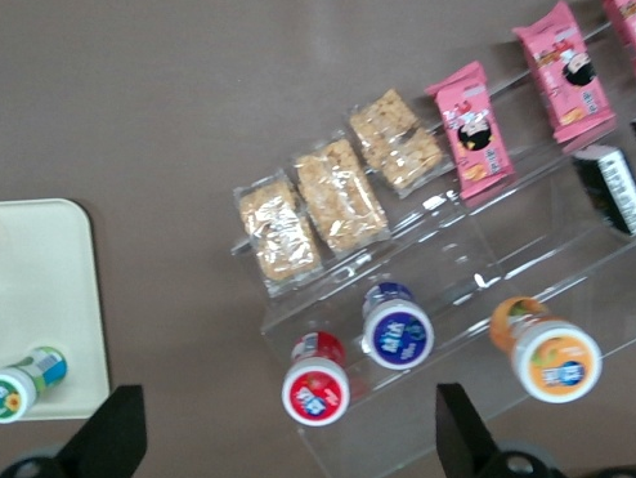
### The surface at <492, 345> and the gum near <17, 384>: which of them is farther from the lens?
The gum near <17, 384>

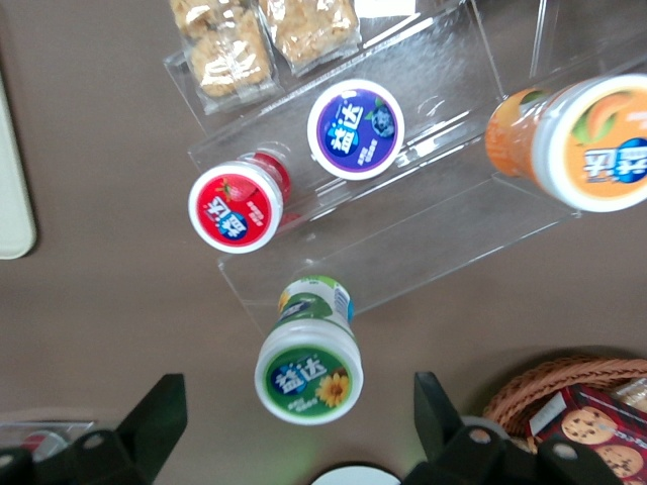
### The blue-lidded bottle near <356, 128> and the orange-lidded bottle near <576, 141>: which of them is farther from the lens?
The blue-lidded bottle

